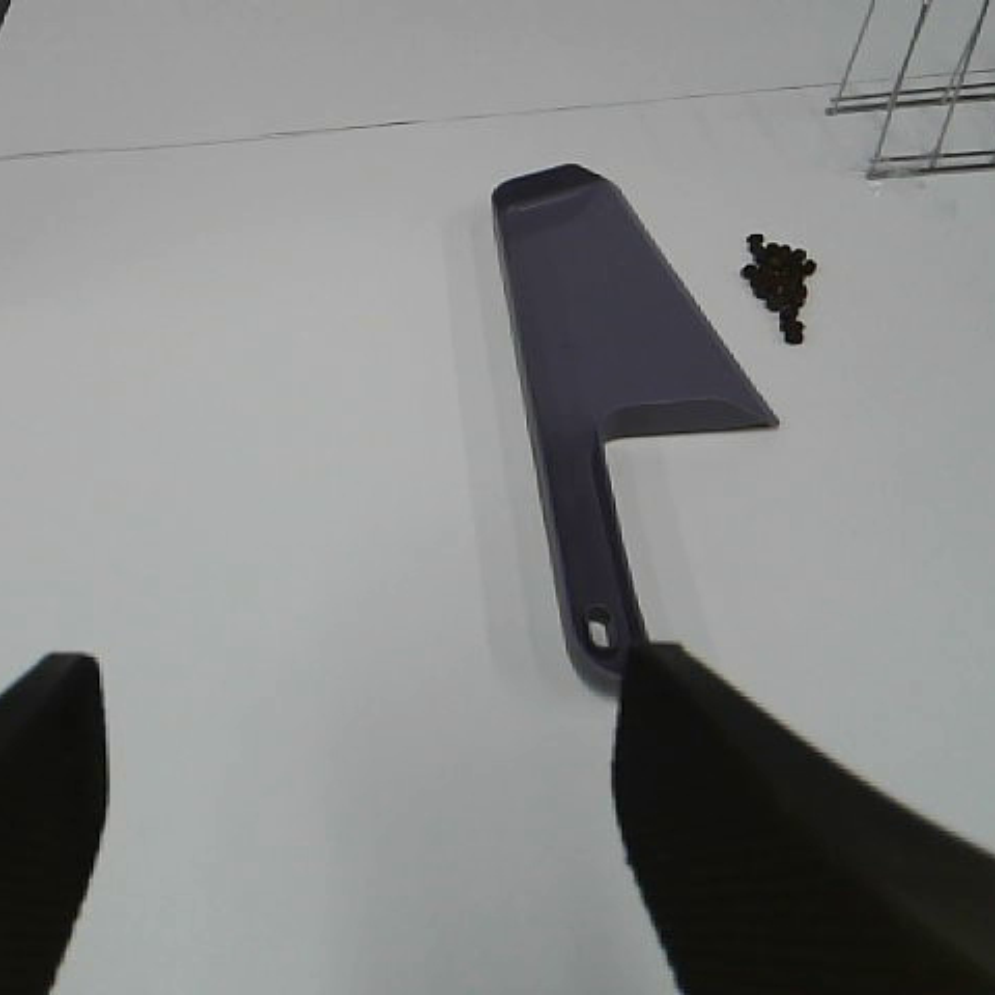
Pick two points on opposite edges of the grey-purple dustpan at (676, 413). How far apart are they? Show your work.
Physical size ≈ 11.2 cm
Edge pixels: (532, 439), (762, 399)
Size in the image = √((762 - 532)² + (439 - 399)²) = 233 px
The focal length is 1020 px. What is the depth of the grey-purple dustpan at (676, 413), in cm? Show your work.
Depth = focal length · physical size / size in the image = 1020 · 11.2 / 233 = 49.0 cm
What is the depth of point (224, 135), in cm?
66.7
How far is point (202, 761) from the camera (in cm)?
38.2
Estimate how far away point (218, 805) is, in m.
0.370
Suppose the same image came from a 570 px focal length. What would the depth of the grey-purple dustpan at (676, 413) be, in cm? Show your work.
Depth = focal length · physical size / size in the image = 570 · 11.2 / 233 = 27.4 cm
